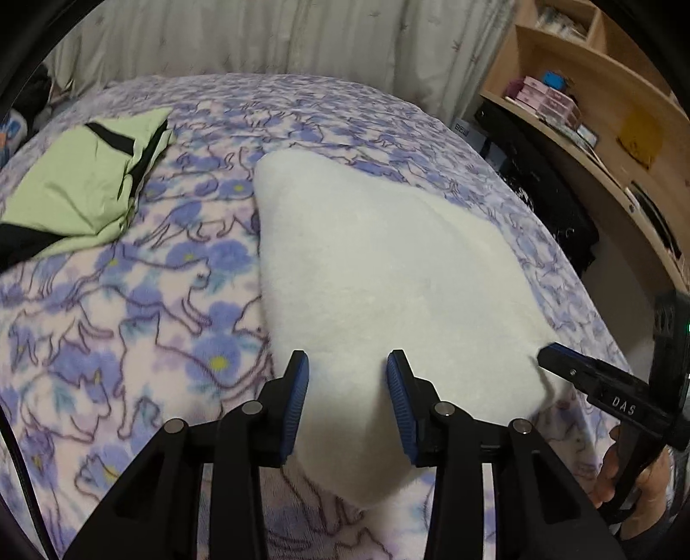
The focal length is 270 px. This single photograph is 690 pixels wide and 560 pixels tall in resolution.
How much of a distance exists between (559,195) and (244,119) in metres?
1.00

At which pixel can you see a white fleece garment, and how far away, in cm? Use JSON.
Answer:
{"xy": [379, 276], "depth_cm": 15.3}

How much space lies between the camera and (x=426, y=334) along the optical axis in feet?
0.47

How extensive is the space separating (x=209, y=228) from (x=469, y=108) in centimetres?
140.4

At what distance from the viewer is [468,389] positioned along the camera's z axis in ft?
0.43

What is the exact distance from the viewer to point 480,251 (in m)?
0.26

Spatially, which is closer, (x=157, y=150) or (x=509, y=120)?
(x=157, y=150)

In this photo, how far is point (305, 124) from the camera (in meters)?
0.45

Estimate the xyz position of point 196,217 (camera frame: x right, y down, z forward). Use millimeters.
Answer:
(-158, -81, 247)

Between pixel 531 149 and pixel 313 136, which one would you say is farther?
pixel 531 149

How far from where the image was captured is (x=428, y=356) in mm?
133

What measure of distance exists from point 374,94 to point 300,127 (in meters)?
0.59

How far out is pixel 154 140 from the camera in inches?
10.24

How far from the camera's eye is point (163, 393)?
14.3cm

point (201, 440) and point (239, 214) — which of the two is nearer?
point (201, 440)

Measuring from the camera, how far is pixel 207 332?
183 millimetres

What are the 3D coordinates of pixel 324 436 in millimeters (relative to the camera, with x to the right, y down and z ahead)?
(-9, 64, 105)

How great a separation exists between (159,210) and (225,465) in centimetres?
29.5
